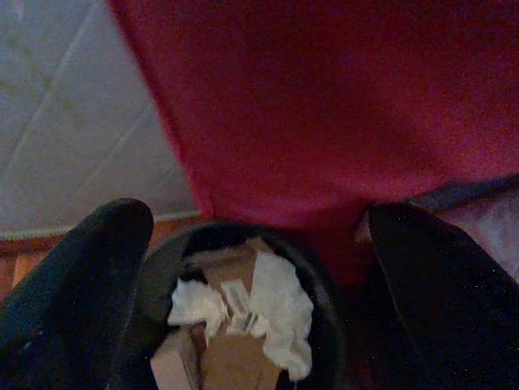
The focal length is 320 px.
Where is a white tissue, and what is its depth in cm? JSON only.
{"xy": [197, 302], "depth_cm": 53.5}
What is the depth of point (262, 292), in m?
0.481
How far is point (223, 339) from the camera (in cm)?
51.5
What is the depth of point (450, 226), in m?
0.078
